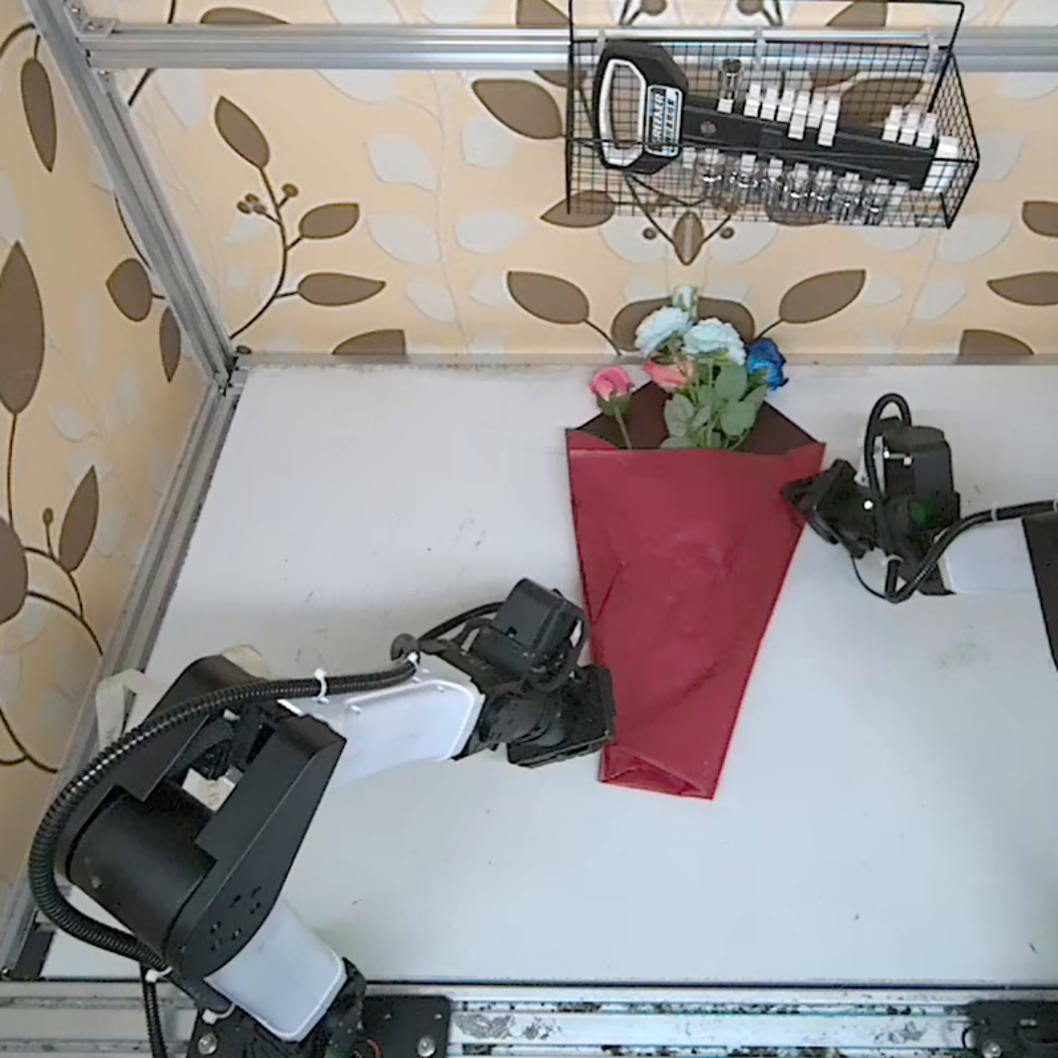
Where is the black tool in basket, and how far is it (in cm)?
(647, 116), 87.7 cm
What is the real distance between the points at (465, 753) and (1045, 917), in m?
0.531
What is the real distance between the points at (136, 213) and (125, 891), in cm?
83.8
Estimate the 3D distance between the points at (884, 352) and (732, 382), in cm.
24.9
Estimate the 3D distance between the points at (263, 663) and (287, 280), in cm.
47.1
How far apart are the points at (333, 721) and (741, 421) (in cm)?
69.8
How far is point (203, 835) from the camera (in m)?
0.469
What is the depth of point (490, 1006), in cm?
78.5
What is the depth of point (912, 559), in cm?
86.2
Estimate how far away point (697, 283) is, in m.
1.180
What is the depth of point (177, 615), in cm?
101.6
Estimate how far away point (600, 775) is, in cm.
89.2
